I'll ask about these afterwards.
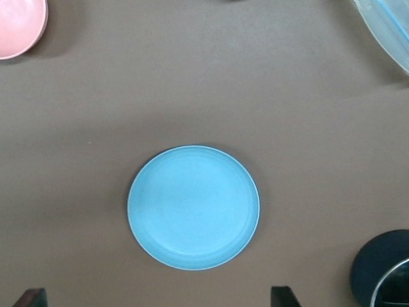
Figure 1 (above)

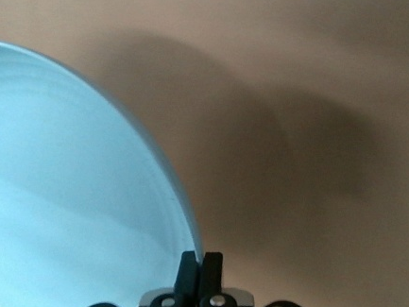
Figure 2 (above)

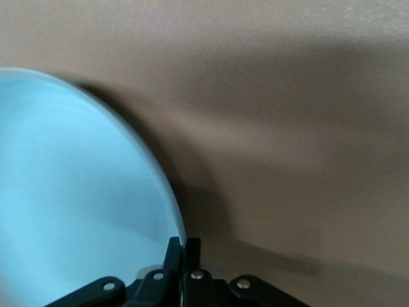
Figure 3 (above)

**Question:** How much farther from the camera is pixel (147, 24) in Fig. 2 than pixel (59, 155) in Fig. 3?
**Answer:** 7.5 cm

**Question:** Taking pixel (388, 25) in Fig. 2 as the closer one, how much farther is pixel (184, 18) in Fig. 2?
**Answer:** About 7.0 cm

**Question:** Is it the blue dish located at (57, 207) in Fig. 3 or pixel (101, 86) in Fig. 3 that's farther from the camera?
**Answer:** The blue dish located at (57, 207) in Fig. 3

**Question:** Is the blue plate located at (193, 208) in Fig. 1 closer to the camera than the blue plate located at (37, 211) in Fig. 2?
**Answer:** No

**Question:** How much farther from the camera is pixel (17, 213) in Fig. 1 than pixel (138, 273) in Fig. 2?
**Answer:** 39.9 cm

